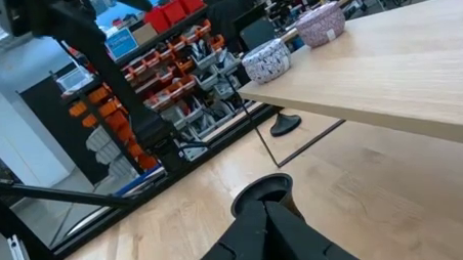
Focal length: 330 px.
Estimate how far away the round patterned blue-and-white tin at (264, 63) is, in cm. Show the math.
Real size ≈ 6.0 cm
Edge pixels: (248, 73), (288, 49)
Size in the image = sqrt((288 - 248)^2 + (73 - 49)^2) = 47 px
Distance from the camera = focal length * real size / size in the image = 330 * 6.0 / 47 = 42.1 cm
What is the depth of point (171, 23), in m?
2.290
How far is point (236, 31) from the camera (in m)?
2.341
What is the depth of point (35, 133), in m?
4.331
